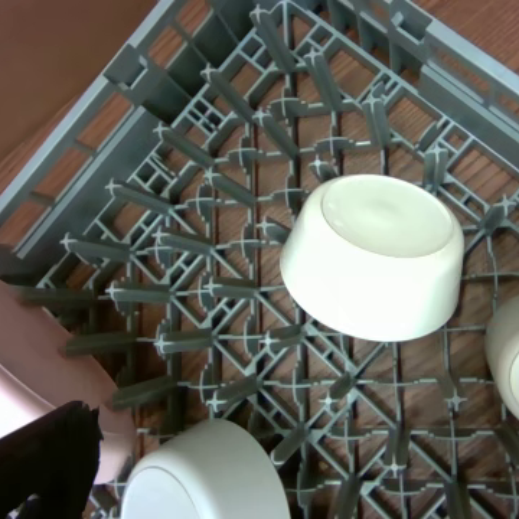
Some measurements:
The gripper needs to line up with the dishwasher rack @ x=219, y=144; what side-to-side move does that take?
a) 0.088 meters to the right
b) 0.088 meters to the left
b
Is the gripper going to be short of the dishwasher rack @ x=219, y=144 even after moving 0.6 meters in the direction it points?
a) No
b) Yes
a
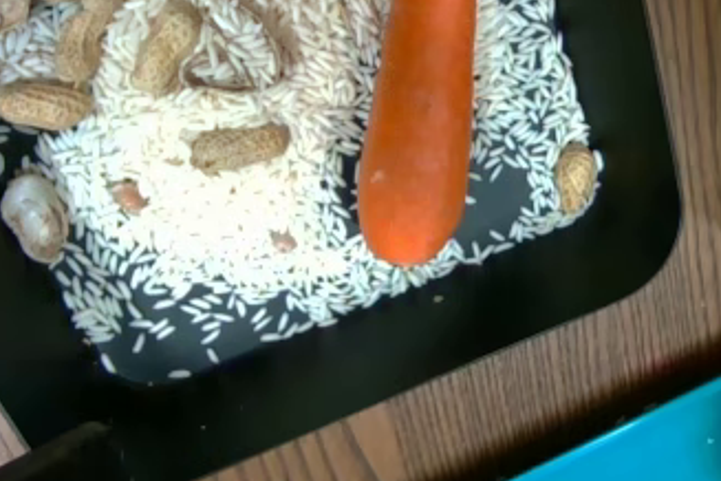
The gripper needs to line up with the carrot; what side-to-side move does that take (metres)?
0.012 meters to the left.
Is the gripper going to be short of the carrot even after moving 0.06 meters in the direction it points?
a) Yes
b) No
a
